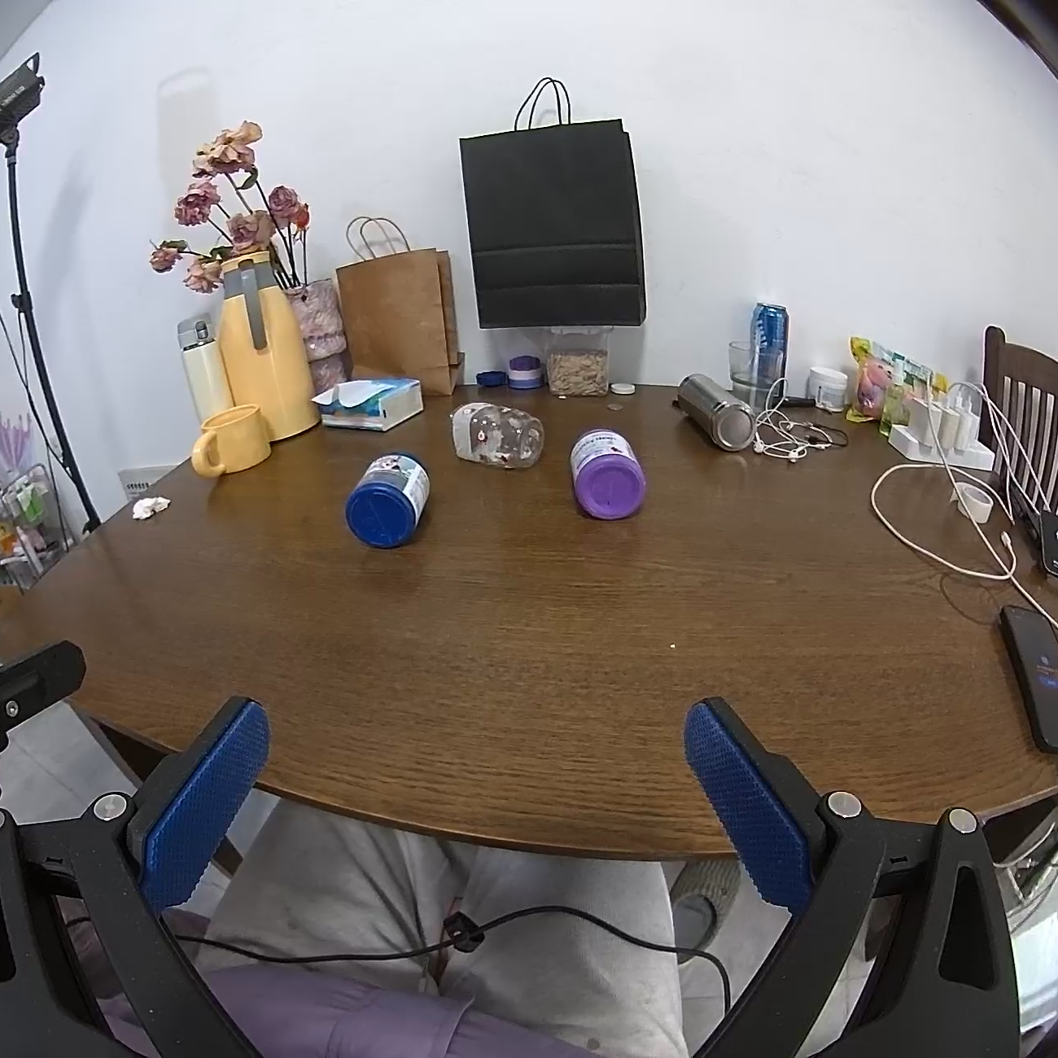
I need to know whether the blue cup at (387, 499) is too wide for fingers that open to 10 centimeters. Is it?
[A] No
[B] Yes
A
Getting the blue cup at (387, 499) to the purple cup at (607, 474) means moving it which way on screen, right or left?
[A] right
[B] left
A
